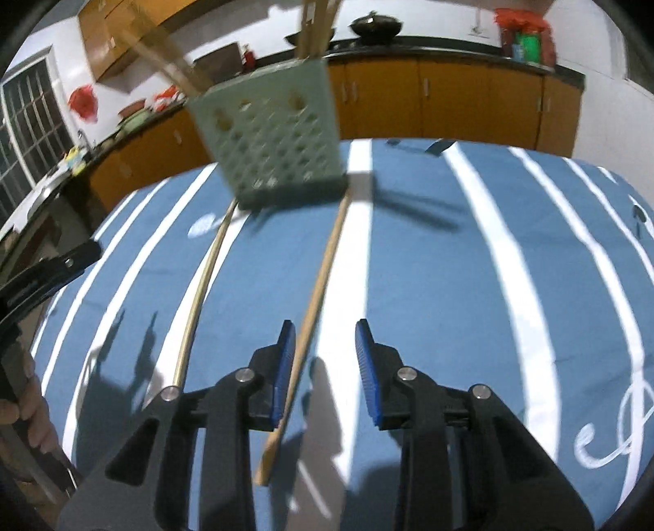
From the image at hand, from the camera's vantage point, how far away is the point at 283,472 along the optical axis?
10.3cm

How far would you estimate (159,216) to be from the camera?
12.93 inches

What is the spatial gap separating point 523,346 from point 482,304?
1.72 inches

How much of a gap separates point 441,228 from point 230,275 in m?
0.191

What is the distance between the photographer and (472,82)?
0.902m

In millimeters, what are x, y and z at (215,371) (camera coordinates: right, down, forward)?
(-77, 73, 152)

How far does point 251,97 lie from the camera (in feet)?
0.577

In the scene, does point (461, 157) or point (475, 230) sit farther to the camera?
point (461, 157)

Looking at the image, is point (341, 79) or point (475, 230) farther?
point (341, 79)

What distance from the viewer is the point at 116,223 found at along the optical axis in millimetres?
375

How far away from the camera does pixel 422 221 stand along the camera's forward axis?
0.214 m

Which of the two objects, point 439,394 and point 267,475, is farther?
point 267,475

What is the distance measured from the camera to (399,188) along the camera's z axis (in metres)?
0.254

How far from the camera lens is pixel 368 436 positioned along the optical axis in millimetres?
112

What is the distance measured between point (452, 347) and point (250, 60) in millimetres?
2075

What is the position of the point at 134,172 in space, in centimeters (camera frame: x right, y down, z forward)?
(-140.0, -69.1, 135.2)

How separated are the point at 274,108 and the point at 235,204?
139 mm

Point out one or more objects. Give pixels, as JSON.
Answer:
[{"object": "white curly flourish", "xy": [594, 462]}]
